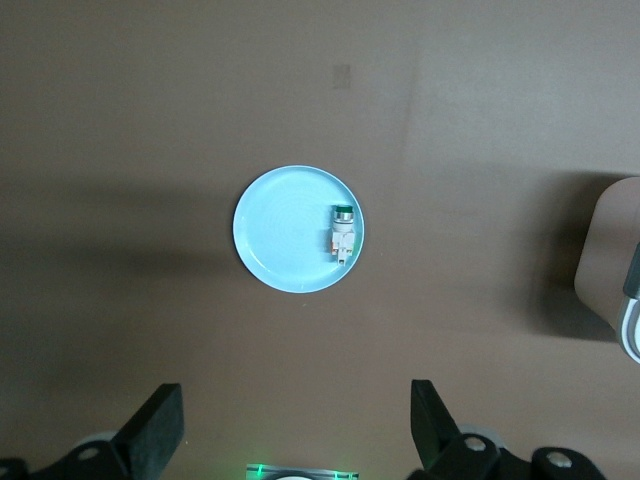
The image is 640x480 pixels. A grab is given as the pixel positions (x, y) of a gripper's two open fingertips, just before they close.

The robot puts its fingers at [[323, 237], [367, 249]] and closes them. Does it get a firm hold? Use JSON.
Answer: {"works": true}

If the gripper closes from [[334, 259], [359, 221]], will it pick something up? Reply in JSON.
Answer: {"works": false, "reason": "off_balance"}

